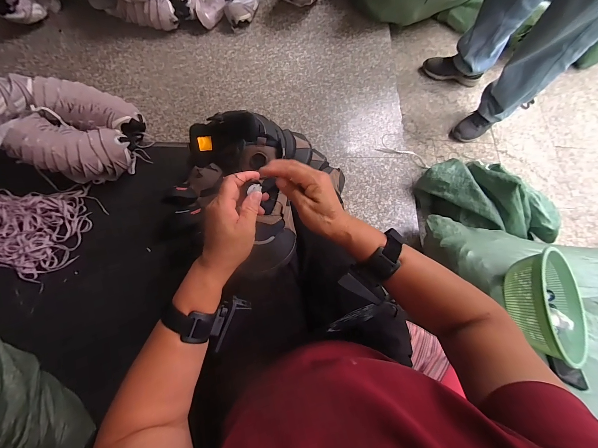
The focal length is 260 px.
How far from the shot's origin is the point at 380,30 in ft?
4.145

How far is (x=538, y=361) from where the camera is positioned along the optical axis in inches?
10.52

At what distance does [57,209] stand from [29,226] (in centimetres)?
10.1

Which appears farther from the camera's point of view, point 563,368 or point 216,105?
point 216,105

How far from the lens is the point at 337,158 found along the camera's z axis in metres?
1.040

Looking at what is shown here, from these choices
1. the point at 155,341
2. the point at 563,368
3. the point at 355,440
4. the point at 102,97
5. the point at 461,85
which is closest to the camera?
the point at 355,440

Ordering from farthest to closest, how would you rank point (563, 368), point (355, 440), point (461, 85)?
point (461, 85) > point (563, 368) > point (355, 440)

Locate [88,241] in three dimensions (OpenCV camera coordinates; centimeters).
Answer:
(-76.0, 6.3, 92.9)

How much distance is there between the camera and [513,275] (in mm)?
656

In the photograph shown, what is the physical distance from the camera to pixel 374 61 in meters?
1.197

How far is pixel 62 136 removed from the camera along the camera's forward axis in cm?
84.5

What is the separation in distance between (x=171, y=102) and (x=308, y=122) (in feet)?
1.968

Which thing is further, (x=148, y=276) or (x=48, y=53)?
(x=48, y=53)

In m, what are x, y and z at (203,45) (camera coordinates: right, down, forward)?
(-0.447, -0.842, 1.209)

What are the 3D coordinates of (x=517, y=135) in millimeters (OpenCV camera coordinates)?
(1040, -421, 1227)

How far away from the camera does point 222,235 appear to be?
11.50 inches

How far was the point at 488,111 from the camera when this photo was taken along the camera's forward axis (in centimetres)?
111.1

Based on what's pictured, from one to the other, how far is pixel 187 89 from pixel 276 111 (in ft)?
1.336

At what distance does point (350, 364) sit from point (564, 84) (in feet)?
6.452

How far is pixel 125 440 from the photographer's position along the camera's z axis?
0.244m

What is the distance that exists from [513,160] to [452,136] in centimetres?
31.7

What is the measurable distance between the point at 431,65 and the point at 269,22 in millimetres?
817

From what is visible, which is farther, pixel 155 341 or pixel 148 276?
pixel 148 276
